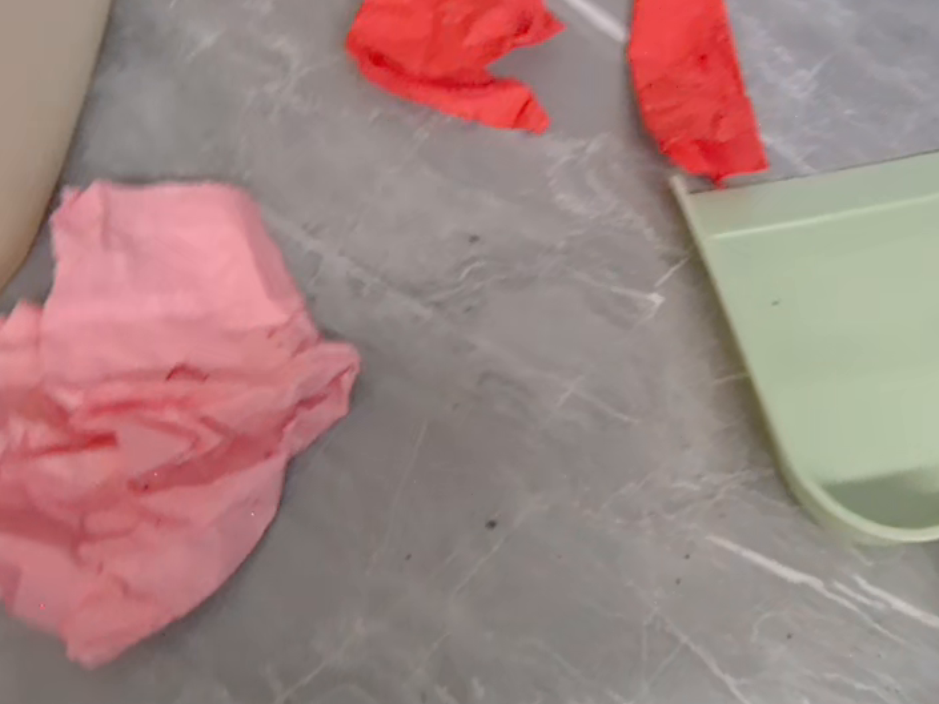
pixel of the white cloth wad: Not in view.
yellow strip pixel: Yellow strip not visible.
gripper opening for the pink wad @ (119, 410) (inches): 3.2
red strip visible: Yes.
